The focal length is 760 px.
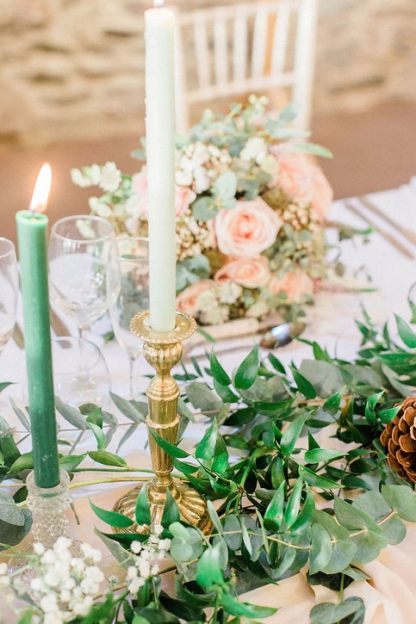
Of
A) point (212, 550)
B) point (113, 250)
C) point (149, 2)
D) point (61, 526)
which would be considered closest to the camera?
point (212, 550)

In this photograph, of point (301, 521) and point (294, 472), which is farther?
point (294, 472)

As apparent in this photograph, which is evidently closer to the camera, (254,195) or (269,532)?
(269,532)

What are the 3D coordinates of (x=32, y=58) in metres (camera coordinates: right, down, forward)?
(-0.79, -1.14, 3.35)

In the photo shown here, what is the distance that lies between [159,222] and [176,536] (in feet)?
0.86

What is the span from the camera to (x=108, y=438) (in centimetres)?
80

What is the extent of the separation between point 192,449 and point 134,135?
2.95 metres

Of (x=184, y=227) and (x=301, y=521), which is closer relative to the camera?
(x=301, y=521)

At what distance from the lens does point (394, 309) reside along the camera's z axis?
1.26m

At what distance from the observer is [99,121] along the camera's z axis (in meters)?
3.61

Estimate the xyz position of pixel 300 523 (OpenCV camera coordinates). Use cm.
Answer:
(8, 18, 67)

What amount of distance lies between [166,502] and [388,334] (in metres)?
0.47

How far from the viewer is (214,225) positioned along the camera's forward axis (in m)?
1.14

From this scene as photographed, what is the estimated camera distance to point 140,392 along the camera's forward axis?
1046mm

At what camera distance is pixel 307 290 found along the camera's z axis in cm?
123

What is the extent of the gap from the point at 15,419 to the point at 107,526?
24 centimetres

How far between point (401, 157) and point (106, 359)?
2.74 m

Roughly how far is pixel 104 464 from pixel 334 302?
0.61 metres

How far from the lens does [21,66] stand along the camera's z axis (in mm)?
3341

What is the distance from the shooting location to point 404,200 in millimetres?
1546

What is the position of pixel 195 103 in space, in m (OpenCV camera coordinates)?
(-0.06, -1.04, 3.75)

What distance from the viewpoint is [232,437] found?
0.85 m

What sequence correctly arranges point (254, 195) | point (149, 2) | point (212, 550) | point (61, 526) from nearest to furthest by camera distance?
1. point (212, 550)
2. point (61, 526)
3. point (254, 195)
4. point (149, 2)
